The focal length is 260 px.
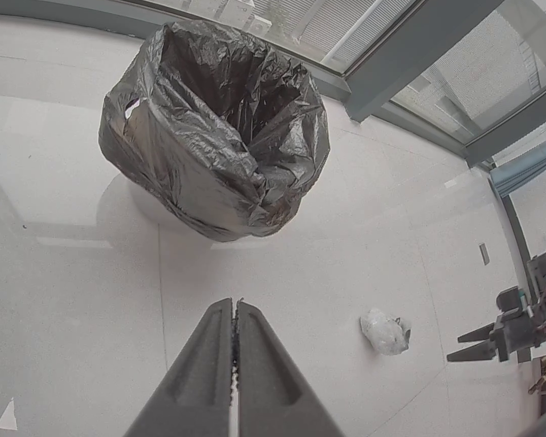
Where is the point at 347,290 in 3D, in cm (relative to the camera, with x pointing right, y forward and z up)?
(16.6, 59.0, -16.1)

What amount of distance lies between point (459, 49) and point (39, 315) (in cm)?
142.8

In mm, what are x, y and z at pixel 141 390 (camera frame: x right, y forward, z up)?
(-166, 306, -243)

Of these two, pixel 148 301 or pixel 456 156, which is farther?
pixel 456 156

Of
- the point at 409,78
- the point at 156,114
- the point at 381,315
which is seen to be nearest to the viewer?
the point at 156,114

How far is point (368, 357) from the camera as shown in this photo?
0.564 meters

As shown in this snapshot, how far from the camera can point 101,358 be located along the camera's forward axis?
28.8 cm

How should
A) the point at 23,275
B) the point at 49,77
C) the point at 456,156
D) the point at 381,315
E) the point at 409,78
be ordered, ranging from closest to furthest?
the point at 23,275
the point at 49,77
the point at 381,315
the point at 409,78
the point at 456,156

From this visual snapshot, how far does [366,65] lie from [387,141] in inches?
12.99

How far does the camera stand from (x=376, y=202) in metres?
0.780

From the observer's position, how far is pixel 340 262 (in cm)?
60.6

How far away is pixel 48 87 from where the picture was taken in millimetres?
325

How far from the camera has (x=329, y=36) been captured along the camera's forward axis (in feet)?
2.321

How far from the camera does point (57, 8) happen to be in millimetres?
336

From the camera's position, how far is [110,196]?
13.92 inches

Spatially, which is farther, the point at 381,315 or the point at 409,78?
the point at 409,78

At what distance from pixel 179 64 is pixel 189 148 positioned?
135 mm

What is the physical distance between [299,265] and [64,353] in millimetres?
422

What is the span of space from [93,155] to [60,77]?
0.189 meters

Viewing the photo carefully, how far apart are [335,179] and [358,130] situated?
31.5 cm

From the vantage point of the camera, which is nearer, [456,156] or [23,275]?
[23,275]

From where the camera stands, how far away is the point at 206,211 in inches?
9.68

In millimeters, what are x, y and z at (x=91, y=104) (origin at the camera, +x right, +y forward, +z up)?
(-324, 370, 197)
